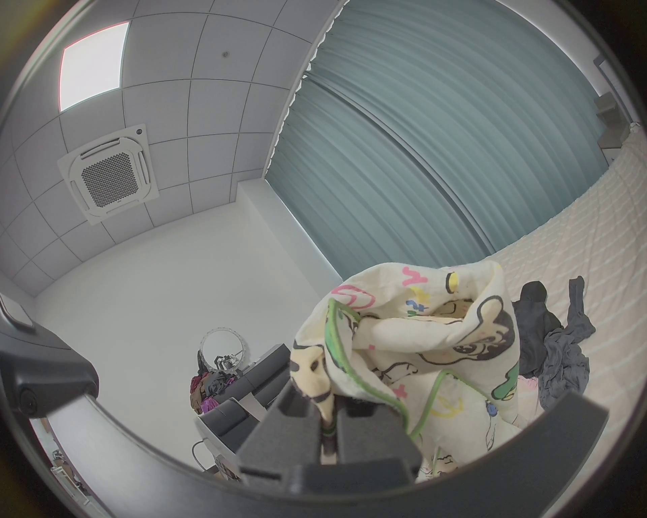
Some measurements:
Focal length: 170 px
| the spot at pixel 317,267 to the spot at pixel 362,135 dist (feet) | 5.2 |
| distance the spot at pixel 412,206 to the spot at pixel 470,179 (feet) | 1.7 |
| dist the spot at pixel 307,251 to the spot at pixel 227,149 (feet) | 5.4 |
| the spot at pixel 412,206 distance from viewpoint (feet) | 4.5 |
